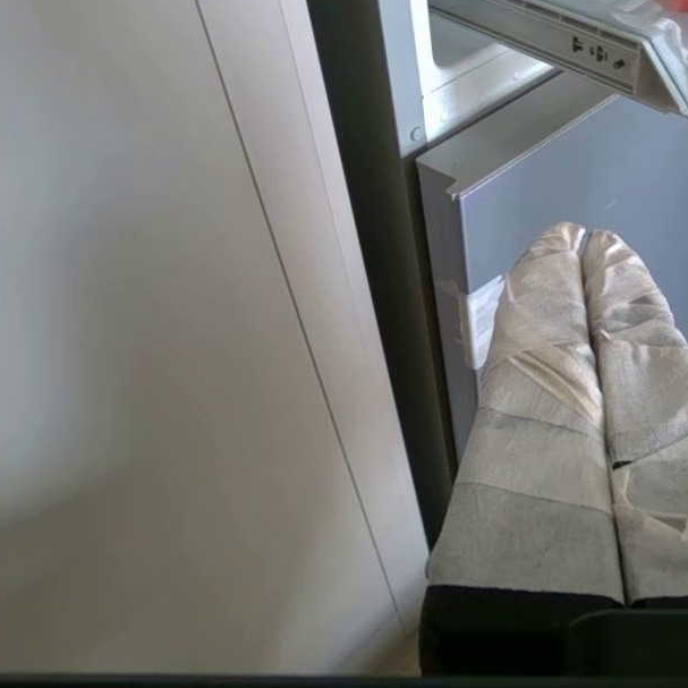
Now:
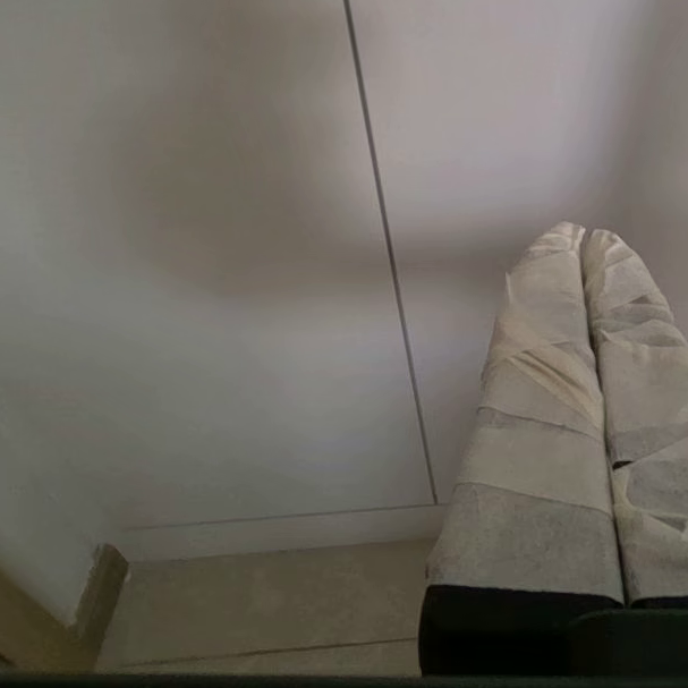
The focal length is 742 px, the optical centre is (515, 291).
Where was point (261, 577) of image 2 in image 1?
out of view
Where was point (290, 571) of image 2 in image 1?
out of view
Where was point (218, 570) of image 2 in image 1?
out of view
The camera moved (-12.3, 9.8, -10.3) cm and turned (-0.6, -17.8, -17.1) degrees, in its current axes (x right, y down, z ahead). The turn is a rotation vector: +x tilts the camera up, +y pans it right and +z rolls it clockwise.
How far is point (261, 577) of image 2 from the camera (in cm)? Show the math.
Match in image 1: out of view, so can't triangulate
Estimated depth ≈ 98.1 cm
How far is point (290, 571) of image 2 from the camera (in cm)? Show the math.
Match in image 1: out of view, so can't triangulate
Estimated depth ≈ 98.3 cm
